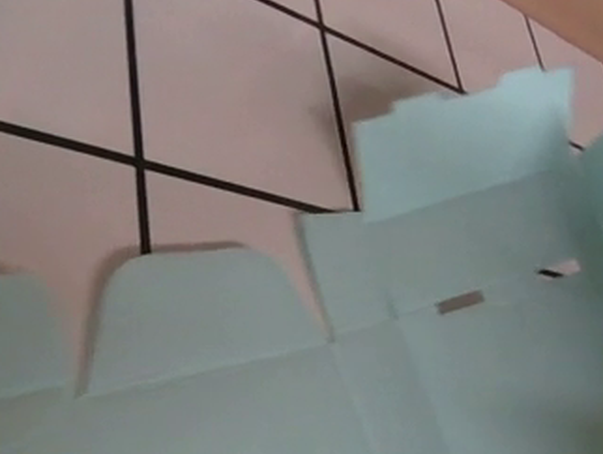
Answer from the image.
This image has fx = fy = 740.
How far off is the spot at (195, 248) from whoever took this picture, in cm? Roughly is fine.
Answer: Maybe 24 centimetres.
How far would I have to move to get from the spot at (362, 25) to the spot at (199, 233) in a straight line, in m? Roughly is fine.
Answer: About 0.17 metres, straight-line.
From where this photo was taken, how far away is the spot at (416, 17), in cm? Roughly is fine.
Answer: Roughly 42 centimetres from the viewpoint.
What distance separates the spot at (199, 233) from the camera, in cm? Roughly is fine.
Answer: That's 25 centimetres.
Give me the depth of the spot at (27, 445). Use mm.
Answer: 178 millimetres or so.
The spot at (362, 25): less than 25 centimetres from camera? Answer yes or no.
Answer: No
